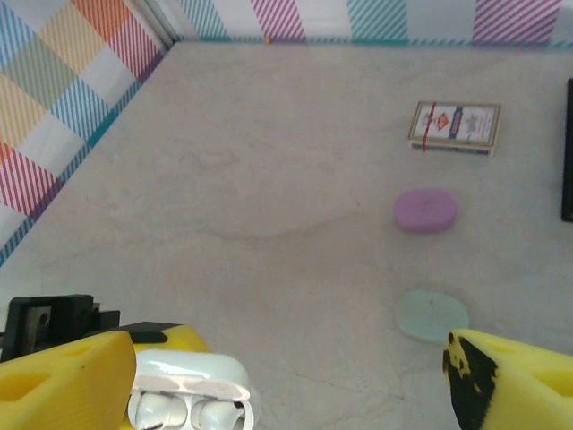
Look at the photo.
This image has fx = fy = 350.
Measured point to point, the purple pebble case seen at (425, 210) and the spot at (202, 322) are 27cm apart.
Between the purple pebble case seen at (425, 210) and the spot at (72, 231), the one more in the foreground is the purple pebble case seen at (425, 210).
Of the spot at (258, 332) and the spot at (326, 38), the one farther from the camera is the spot at (326, 38).
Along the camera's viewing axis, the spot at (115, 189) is 57cm out.
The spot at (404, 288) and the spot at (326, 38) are 44cm apart.
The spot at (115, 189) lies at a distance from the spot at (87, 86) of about 25cm.
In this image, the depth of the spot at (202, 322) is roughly 40cm.
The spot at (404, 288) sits 34cm from the camera.
